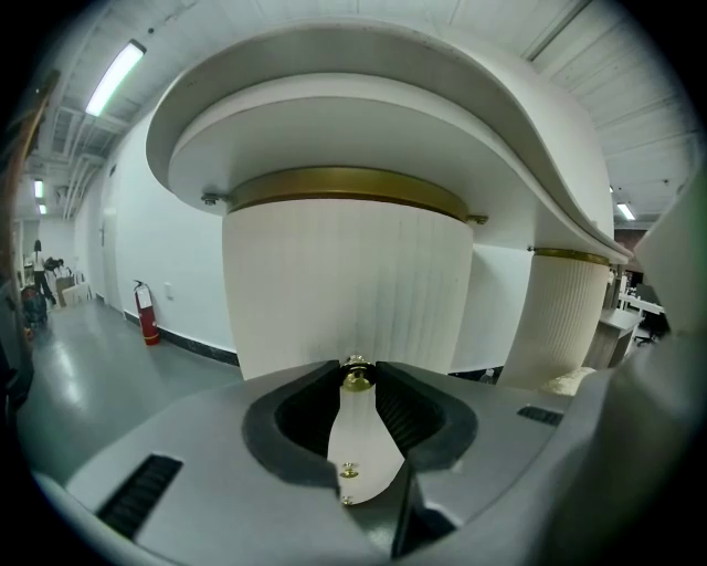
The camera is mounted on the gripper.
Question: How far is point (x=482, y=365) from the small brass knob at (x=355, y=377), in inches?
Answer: 39.5in

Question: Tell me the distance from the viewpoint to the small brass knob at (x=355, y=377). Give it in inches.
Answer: 3.7in

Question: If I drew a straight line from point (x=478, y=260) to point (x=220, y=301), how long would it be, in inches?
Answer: 49.1in

